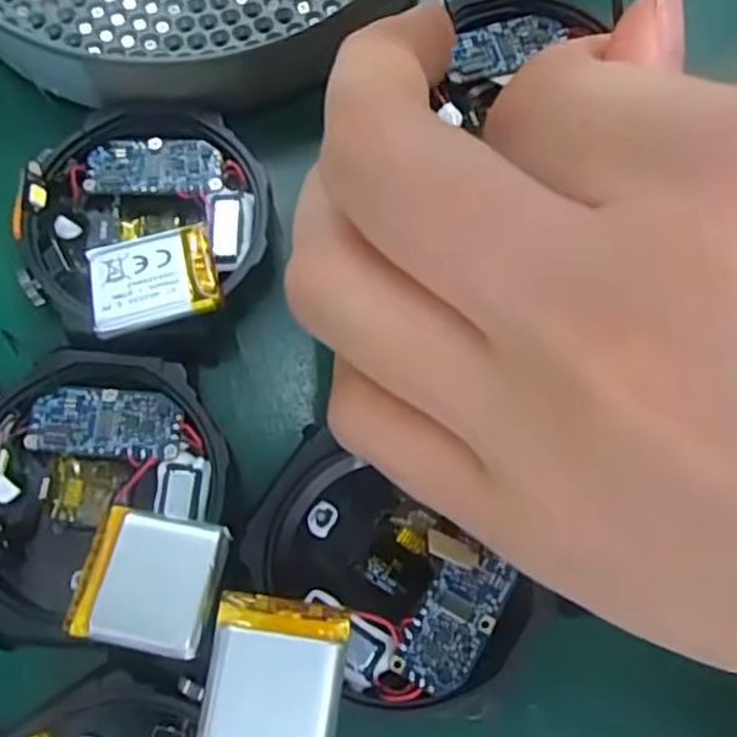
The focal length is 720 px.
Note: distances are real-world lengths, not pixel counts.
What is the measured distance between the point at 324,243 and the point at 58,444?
0.217ft

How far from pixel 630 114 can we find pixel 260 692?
98mm

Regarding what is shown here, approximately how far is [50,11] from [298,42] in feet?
0.192

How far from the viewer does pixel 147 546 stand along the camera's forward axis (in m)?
0.118

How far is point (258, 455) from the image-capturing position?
0.432 ft

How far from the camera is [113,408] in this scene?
13.2 centimetres

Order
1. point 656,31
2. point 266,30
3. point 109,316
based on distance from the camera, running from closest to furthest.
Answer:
point 656,31 < point 109,316 < point 266,30

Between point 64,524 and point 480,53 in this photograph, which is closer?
point 64,524

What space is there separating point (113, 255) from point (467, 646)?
0.095 m

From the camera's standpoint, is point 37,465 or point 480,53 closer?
point 37,465

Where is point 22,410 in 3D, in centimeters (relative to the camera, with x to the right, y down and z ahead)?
(-6.3, 0.8, 13.0)

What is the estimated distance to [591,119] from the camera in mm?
86

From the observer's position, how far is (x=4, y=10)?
157 mm

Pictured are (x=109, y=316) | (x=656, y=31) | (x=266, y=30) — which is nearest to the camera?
(x=656, y=31)

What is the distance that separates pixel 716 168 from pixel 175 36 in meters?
0.125

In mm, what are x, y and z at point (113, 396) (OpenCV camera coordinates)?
(-48, 5, 132)

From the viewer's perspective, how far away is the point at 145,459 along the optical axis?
5.08 inches

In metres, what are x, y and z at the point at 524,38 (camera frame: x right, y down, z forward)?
(0.034, -0.072, 0.159)

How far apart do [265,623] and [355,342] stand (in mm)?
49

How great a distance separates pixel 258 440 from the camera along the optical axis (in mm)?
134

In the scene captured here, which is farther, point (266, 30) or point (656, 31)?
point (266, 30)

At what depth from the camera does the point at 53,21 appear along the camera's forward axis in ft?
0.515

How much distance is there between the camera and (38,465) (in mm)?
131
